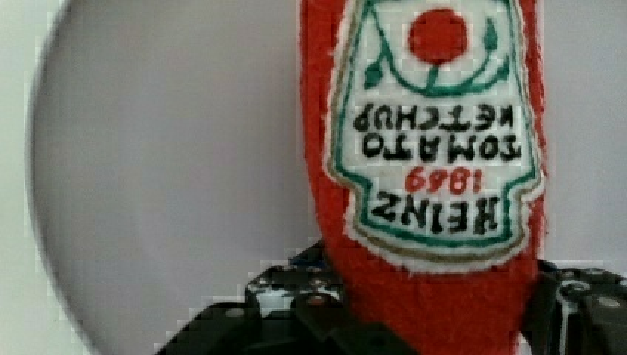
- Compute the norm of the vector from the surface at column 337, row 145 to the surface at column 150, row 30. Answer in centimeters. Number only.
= 9.9
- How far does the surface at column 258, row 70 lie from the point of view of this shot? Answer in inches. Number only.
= 7.0
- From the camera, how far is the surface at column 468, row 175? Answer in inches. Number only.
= 4.5
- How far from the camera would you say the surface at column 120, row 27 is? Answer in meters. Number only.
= 0.170
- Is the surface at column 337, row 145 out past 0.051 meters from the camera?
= Yes
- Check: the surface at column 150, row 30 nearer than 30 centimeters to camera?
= Yes
